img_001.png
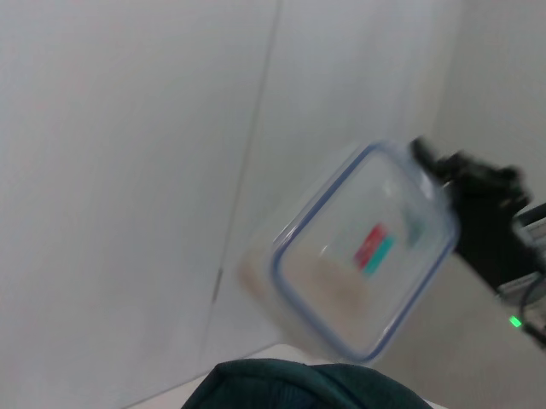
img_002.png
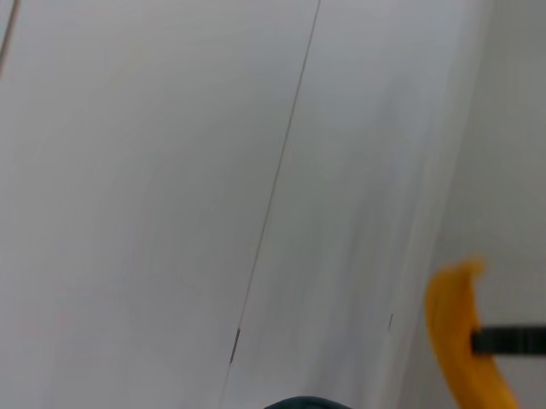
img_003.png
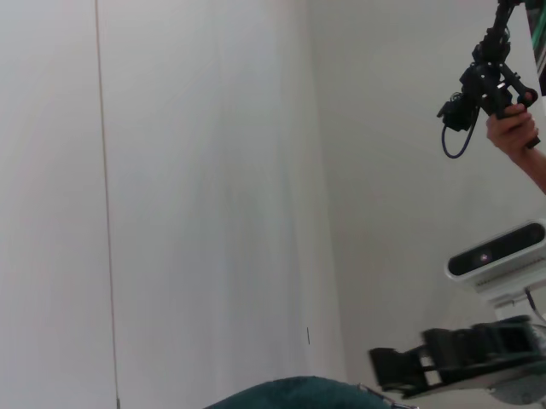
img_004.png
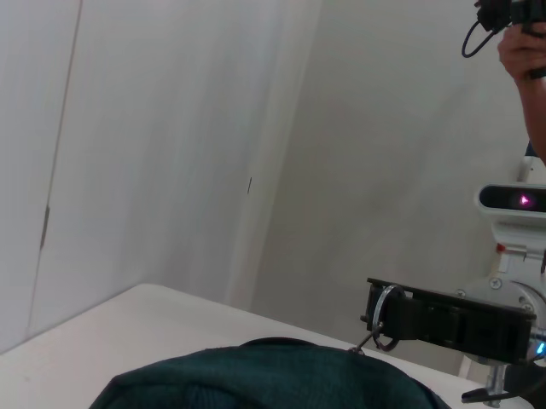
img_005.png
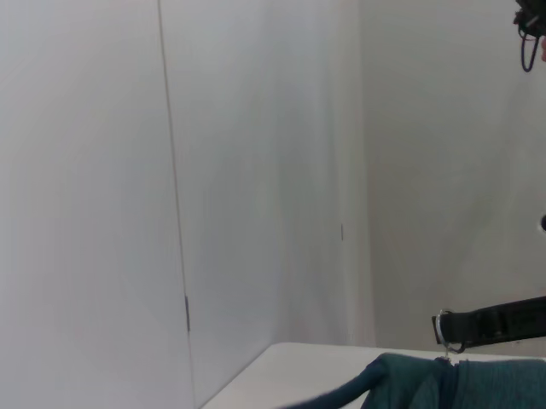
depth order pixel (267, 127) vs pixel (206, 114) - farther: pixel (267, 127)
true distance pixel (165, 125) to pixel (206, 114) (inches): 4
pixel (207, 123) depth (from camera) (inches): 27
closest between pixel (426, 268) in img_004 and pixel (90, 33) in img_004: pixel (90, 33) in img_004
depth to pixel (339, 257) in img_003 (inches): 64
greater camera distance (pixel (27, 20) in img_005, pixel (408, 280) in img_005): pixel (408, 280) in img_005
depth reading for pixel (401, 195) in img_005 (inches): 63
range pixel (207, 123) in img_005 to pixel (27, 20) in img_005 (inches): 11
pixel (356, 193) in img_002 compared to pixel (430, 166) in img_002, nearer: pixel (356, 193) in img_002
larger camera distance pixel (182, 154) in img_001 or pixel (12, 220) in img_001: pixel (182, 154) in img_001
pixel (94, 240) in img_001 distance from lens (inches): 17
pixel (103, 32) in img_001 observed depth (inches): 16
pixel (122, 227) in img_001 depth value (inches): 18
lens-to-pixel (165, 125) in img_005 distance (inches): 23
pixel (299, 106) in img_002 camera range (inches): 26
